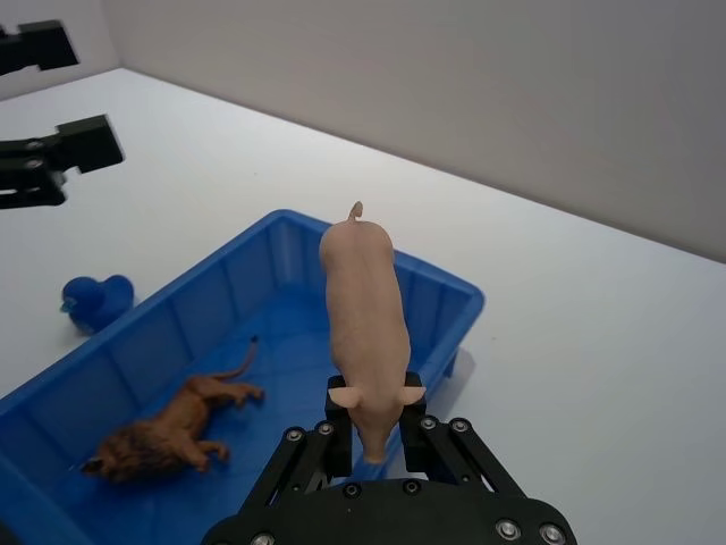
Question: distance camera the surface at 172,118
[mm]
Answer: Its depth is about 628 mm.

Question: Is the surface at 43,265 farther from the camera than the surface at 266,246, or is it the other way around?
Answer: The surface at 43,265 is deeper.

Question: Would you say the surface at 680,168 or the surface at 327,67 is farther from the camera?
Answer: That's the surface at 327,67.

